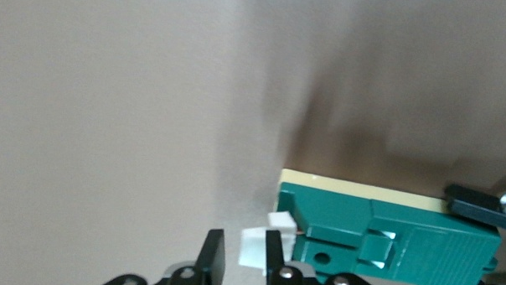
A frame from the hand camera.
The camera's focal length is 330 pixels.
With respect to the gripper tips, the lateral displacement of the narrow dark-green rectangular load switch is 6.4 cm right.
